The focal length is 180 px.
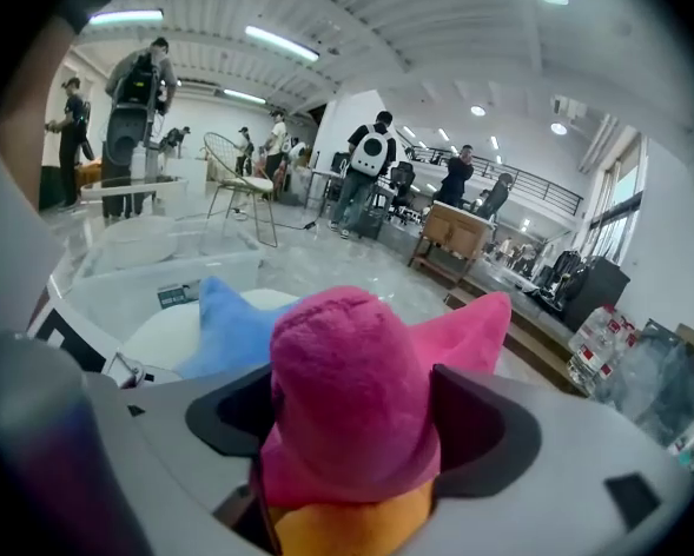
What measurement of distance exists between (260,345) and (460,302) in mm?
1524

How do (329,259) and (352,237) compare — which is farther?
(352,237)

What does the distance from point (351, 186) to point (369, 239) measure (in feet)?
2.710

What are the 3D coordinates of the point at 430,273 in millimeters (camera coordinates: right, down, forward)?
(1010, -50, 2027)

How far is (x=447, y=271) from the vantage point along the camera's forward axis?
187.4cm

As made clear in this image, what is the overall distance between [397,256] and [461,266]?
80.9cm

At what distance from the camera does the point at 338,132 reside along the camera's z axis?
339.4cm

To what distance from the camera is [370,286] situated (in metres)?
1.278

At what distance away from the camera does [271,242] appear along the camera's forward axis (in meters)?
1.493

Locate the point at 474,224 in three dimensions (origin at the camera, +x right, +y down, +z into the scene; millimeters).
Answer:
(1179, -503, 1403)

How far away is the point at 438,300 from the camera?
1.421m

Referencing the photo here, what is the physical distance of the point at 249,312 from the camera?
0.266 metres

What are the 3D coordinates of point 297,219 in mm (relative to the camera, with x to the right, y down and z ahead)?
(-728, -852, 2508)

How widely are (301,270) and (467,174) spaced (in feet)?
10.353

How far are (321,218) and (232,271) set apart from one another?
266.3 centimetres

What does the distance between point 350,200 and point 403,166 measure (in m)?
1.656

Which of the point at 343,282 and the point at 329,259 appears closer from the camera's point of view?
the point at 343,282

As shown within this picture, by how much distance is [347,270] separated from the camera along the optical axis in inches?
55.79

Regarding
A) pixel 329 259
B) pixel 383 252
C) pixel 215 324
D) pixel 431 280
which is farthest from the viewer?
pixel 383 252

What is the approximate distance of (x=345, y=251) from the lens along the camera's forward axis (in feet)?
5.976

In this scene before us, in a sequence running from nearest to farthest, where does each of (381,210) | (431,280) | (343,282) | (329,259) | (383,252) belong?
1. (343,282)
2. (329,259)
3. (431,280)
4. (383,252)
5. (381,210)

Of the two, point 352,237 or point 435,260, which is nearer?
point 435,260

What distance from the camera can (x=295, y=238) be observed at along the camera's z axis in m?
1.739
